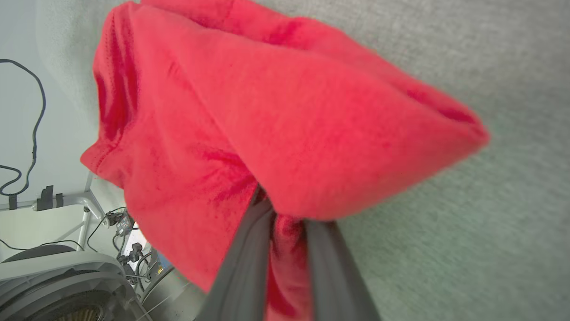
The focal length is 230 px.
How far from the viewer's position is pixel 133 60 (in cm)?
16.1

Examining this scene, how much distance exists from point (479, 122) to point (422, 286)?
75 mm

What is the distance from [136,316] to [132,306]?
1.4 cm

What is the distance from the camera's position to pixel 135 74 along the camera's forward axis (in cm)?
16.5

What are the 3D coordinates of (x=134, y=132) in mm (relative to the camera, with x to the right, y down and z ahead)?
(-115, -21, 175)

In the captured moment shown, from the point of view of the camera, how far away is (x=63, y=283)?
9.99 inches

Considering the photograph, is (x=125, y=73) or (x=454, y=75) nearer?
(x=454, y=75)

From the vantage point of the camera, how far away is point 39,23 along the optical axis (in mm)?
333

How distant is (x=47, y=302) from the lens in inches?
9.63

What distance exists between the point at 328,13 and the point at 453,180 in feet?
0.307

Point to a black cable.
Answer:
(44, 102)

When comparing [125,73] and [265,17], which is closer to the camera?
[265,17]

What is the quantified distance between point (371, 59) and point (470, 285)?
103 mm

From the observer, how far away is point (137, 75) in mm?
164

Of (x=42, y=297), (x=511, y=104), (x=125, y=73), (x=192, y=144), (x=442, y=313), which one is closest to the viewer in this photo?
(x=511, y=104)

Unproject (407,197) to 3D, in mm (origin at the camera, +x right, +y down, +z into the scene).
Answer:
(54, 16, 102)

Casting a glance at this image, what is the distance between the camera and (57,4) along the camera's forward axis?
0.931ft

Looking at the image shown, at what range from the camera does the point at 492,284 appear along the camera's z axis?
0.090 meters
